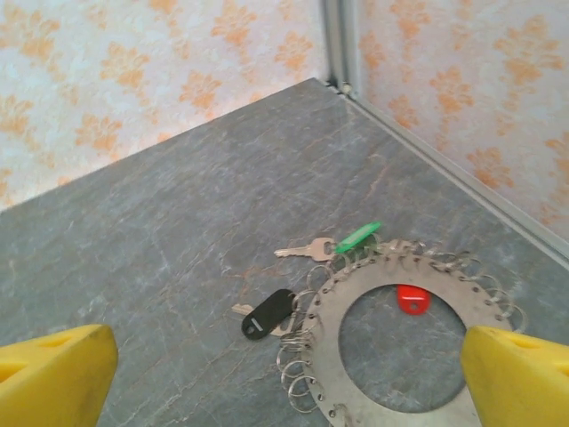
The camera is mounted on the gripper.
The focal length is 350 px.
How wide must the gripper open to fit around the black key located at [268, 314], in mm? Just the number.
21

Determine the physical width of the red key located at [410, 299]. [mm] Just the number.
23

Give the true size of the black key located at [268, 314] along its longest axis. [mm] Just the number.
49

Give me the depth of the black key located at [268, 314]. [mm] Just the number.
267

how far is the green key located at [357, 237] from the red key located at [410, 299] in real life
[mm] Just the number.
64

